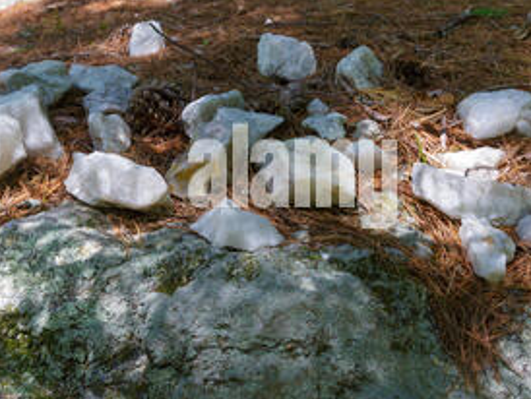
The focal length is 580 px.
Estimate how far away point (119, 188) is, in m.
0.595
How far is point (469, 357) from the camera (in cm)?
51.4
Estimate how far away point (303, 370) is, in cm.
49.7
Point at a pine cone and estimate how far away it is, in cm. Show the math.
Position in the image: (156, 109)
Edges: (128, 122), (181, 93)
Size in the image = sqrt((181 - 128)**2 + (122 - 93)**2) = 60 px
Actual size ~ 7.4 cm
Distance from the camera = focal length * actual size / size in the image = 580 * 7.4 / 60 = 71.5 cm
